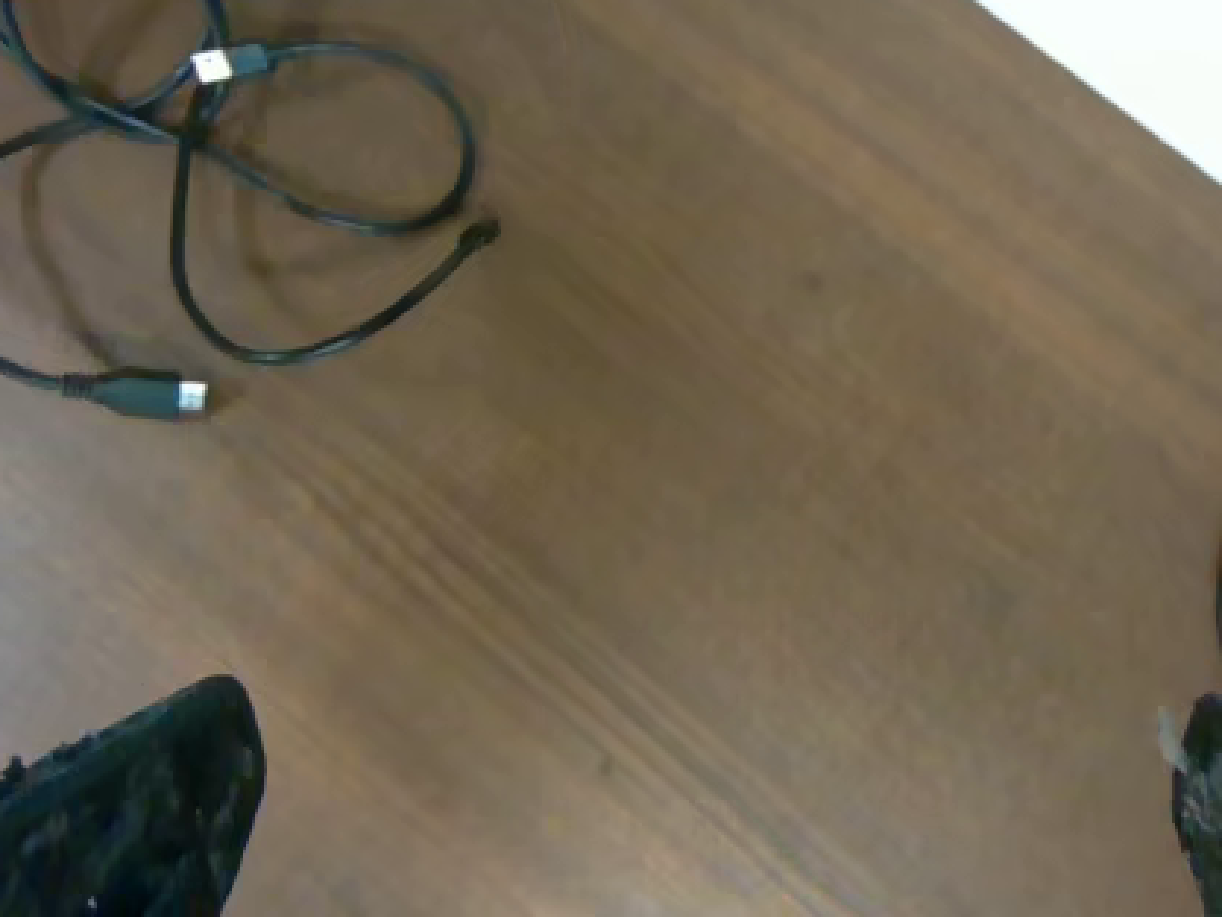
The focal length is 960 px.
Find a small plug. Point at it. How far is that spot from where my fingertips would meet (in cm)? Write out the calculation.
Where the fingertips would meet: at (725, 737), depth ≈ 9.5 cm
Small plug: at (145, 394), depth ≈ 41.0 cm
Forward = object depth − fingertip depth = 41.0 − 9.5 = 31.5 cm
Right of the fingertips ≈ -25.2 cm
Down from the fingertips ≈ -3.2 cm
Distance = √(forward² + right² + down²) = √(31.5² + (-25.2)² + (-3.2)²) = 40.5 cm
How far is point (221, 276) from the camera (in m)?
0.431
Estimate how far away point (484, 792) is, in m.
0.395
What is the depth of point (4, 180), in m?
0.428
